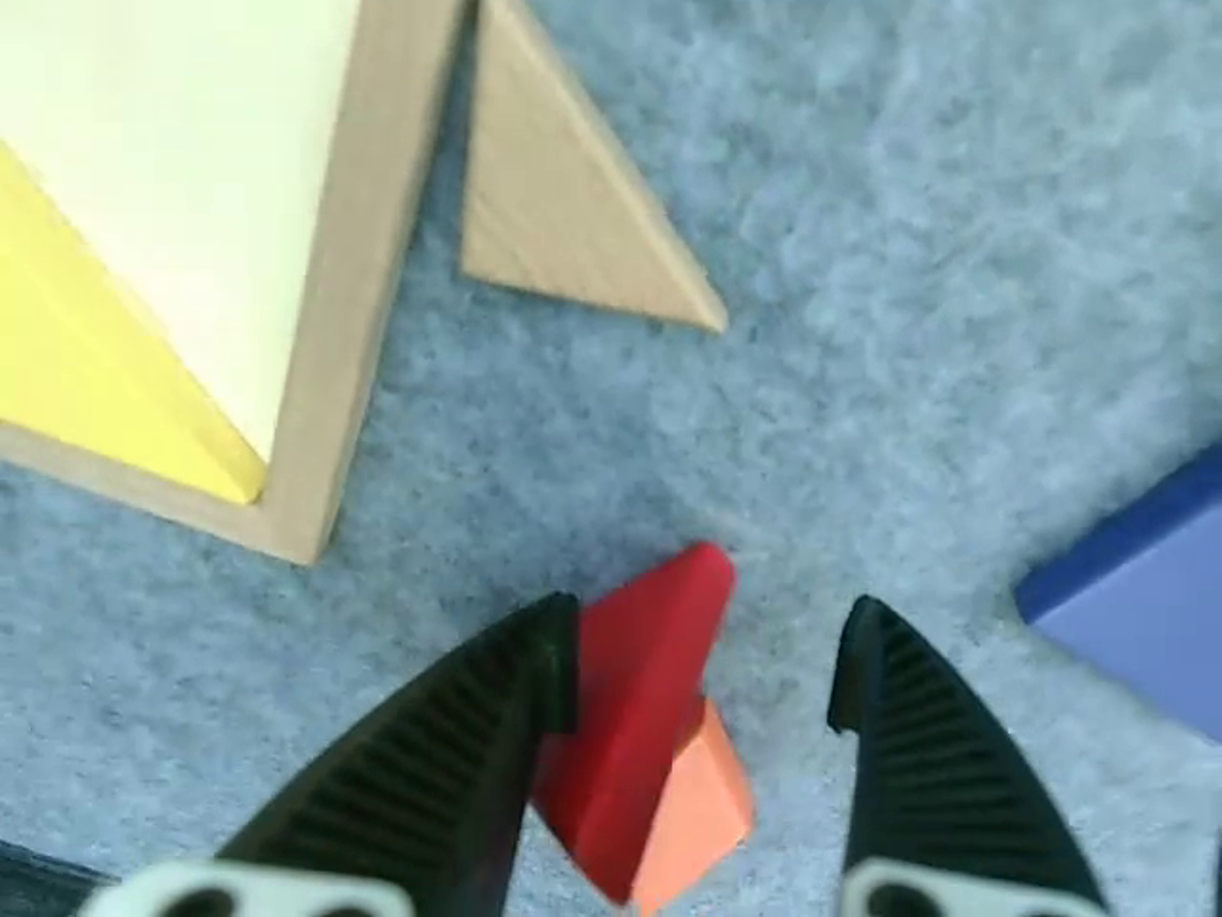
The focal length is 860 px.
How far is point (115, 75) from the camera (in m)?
0.103
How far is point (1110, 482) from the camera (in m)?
0.127
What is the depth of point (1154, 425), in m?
0.120
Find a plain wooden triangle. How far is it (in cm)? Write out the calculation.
Pixel: (564, 220)
Edges: (463, 256), (622, 152)
Apparent span = sqrt((622 - 463)**2 + (256 - 152)**2) = 190 px
True span ~ 2.3 cm
Depth = focal length * true span / apparent span = 860 * 2.3 / 190 = 10.4 cm
